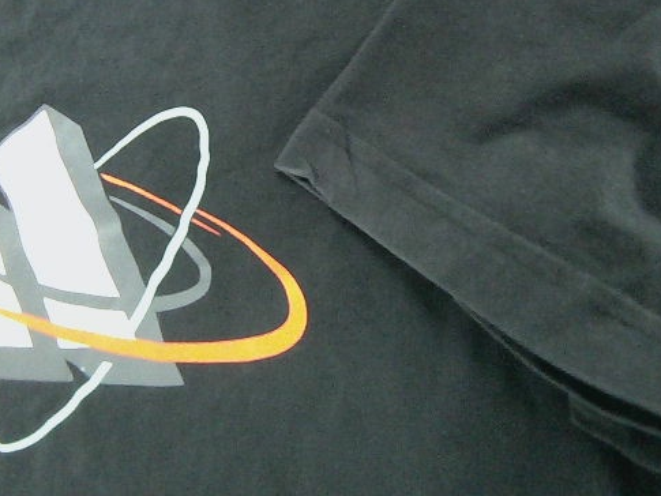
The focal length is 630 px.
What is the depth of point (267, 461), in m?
0.219
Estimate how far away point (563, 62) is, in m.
0.184
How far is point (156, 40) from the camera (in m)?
0.249
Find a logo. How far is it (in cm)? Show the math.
Position in the image: (40, 292)
Endpoints: (22, 125), (117, 383)
Apparent size = √((117 - 22)² + (383 - 125)²) = 275 px
Physical size ≈ 11.6 cm
Distance = focal length · physical size / apparent size = 630 · 11.6 / 275 = 26.6 cm
